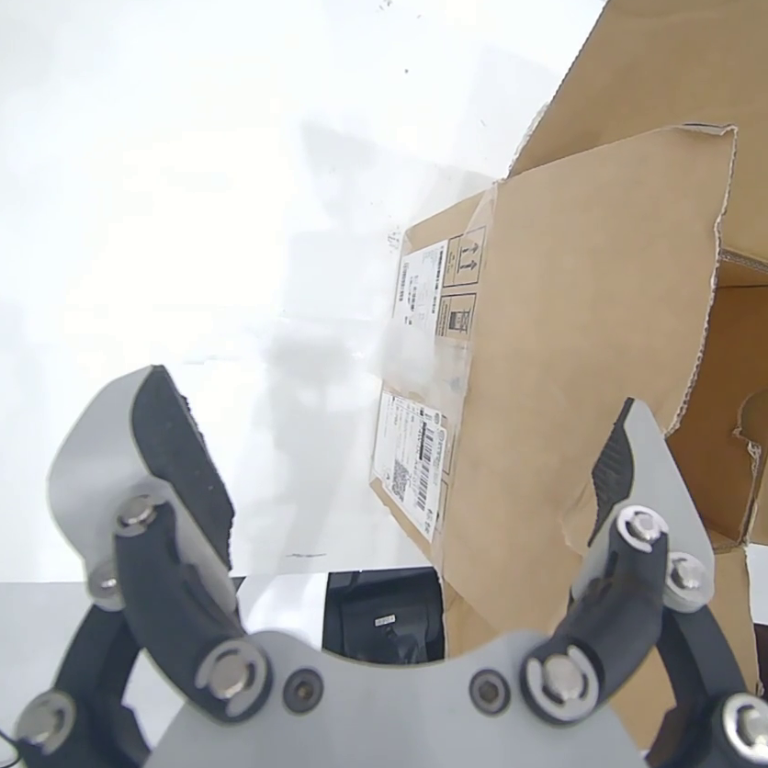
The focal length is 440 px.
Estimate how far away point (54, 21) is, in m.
0.280
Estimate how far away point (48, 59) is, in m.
0.283
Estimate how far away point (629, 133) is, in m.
0.225
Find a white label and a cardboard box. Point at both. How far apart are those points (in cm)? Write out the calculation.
White label: at (419, 285), depth ≈ 33.7 cm
Cardboard box: at (713, 153), depth ≈ 13.4 cm
Offset in the image plane ≈ 8.5 cm
Depth offset = 33.7 − 13.4 = 20.3 cm
Total distance = √(offset in the image plane² + depth offset²) = √(8.5² + 20.3²) = 22.0 cm
